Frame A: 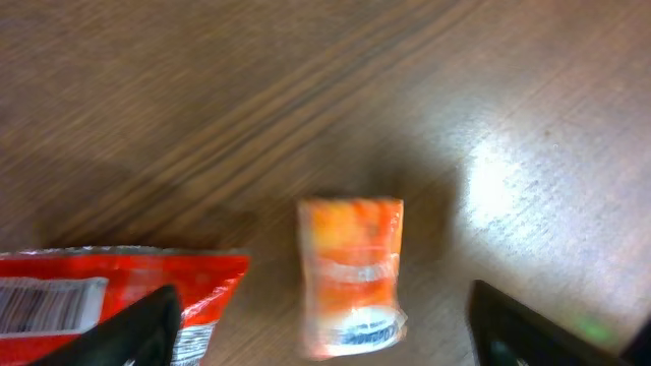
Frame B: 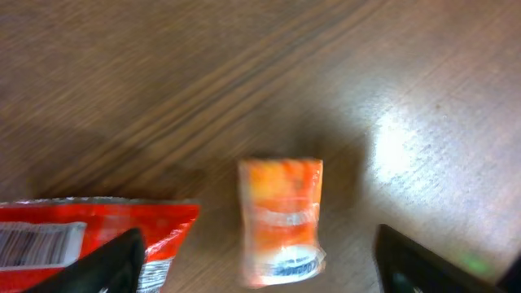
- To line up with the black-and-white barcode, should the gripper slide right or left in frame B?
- Left
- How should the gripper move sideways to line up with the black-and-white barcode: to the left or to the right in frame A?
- Left
